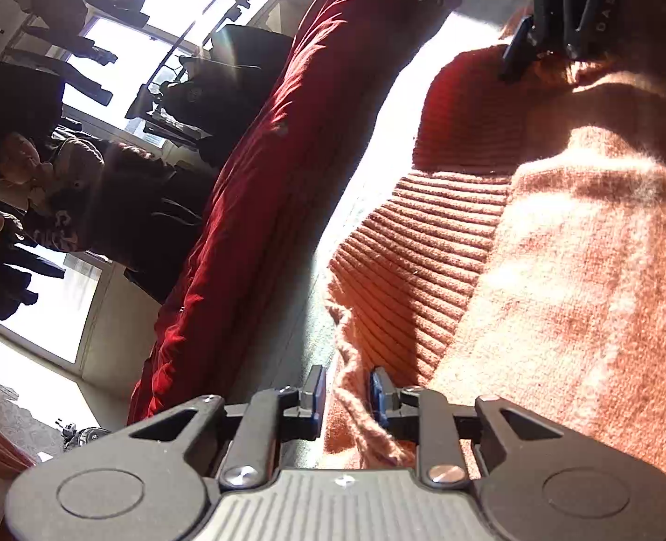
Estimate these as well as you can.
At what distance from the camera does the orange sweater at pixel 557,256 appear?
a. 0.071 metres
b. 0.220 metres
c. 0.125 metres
c
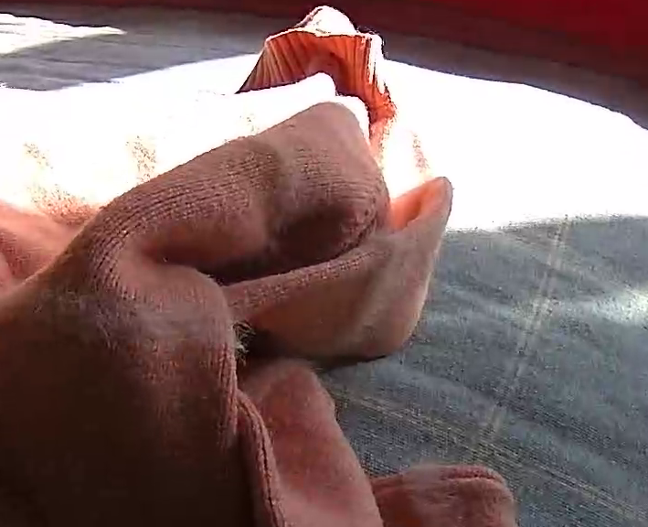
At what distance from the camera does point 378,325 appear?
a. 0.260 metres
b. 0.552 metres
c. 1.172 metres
a
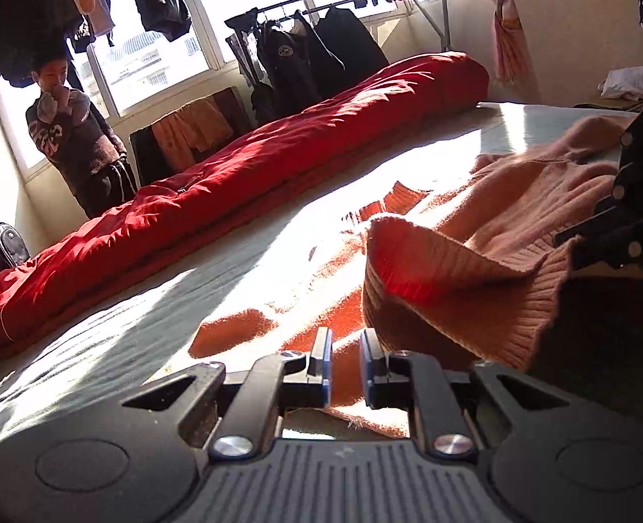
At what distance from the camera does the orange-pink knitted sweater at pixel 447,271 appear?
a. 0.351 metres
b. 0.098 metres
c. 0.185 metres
c
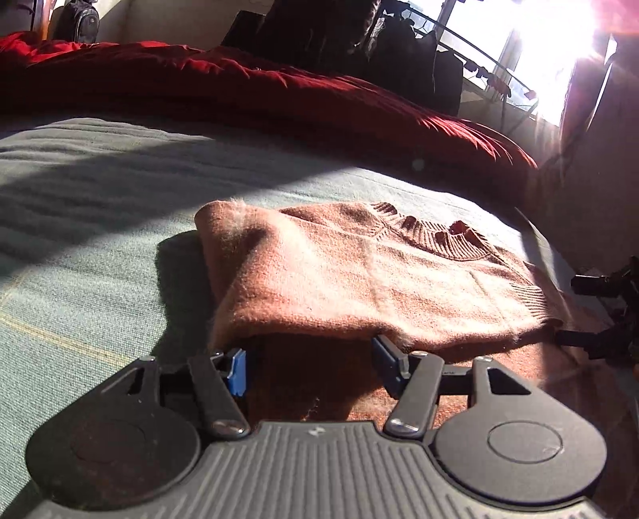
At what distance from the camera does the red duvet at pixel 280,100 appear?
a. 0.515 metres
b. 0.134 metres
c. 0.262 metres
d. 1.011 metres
a
